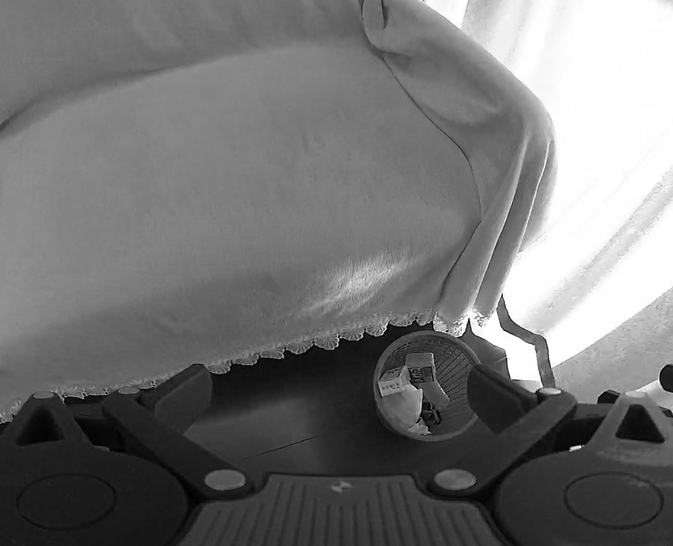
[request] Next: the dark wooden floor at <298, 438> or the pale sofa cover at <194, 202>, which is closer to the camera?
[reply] the pale sofa cover
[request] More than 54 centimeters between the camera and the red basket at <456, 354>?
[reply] yes
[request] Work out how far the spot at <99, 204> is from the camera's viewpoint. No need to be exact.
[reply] approximately 46 centimeters
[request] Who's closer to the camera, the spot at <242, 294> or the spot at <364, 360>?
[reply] the spot at <242, 294>
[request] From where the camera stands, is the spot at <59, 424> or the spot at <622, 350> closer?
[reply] the spot at <59, 424>
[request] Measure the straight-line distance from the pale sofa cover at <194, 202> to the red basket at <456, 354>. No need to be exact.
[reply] approximately 53 centimeters
